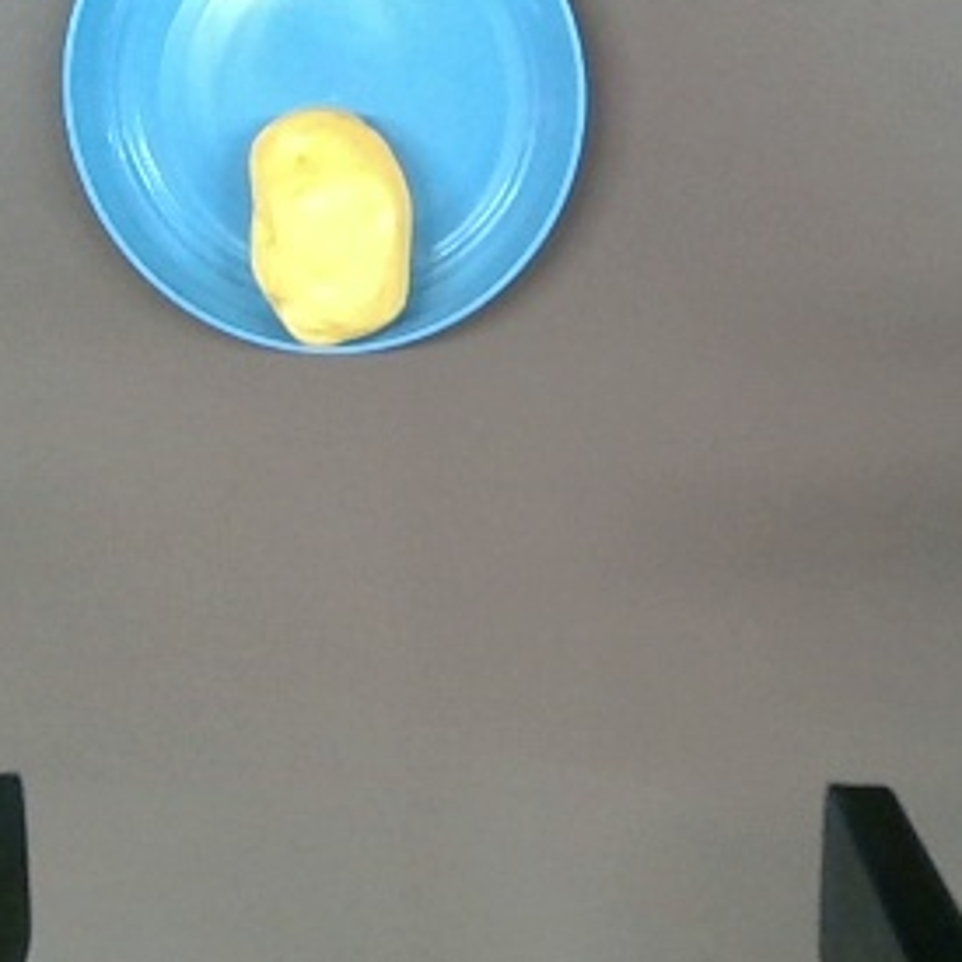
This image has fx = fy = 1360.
how long the potato is, in cm?
Answer:
8.8 cm
In the real world, how wide is the potato, in cm?
Answer:
5.8 cm
